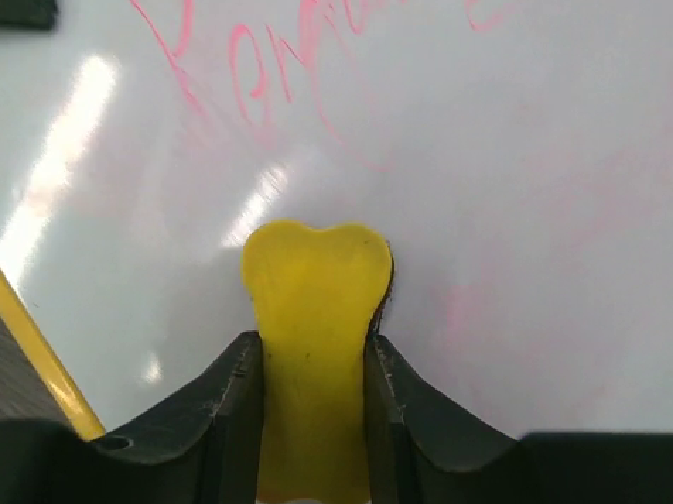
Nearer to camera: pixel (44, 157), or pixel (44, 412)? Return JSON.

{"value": "pixel (44, 157)"}

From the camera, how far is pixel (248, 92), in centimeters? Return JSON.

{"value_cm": 16.2}

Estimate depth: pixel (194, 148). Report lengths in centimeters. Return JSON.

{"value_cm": 16.0}

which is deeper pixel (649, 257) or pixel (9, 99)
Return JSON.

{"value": "pixel (649, 257)"}

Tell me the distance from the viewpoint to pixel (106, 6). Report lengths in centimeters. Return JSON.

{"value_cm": 15.0}

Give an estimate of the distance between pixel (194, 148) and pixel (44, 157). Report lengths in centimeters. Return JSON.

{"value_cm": 4.0}

